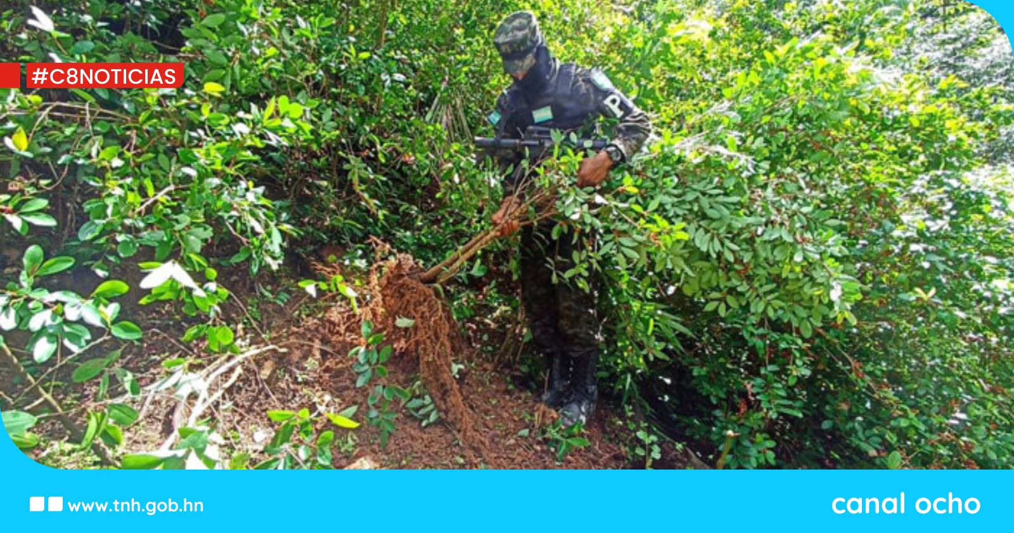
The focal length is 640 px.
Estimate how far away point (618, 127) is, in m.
2.44
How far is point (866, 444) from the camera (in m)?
2.33
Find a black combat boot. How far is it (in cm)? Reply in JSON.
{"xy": [581, 392], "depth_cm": 269.3}
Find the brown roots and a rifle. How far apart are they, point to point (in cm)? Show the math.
Brown roots: at (424, 341), depth ~ 241.8 cm
Rifle: at (537, 142), depth ~ 255.7 cm
Difference across the image ~ 89.6 cm
Depth difference = 255.7 - 241.8 = 13.9 cm
Straight-line distance = sqrt(difference across the image**2 + depth difference**2) = sqrt(89.6**2 + 13.9**2) = 90.7 cm
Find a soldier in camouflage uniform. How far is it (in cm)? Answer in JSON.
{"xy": [562, 111], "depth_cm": 263.2}
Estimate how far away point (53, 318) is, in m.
1.58
